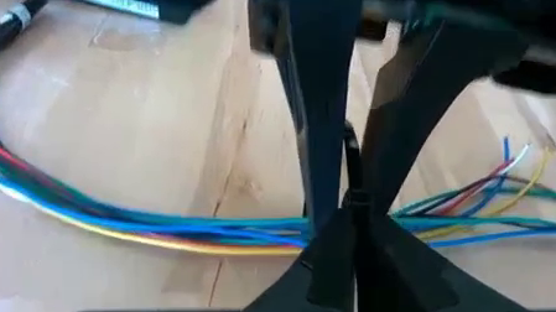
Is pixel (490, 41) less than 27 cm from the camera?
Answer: Yes
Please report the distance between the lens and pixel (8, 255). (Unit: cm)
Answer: 17.6 cm
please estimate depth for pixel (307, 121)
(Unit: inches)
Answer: 4.9 in
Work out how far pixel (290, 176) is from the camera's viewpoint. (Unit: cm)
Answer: 22.1 cm
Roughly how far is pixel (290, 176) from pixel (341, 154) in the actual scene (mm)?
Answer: 93 mm
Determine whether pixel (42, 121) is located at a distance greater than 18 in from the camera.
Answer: No
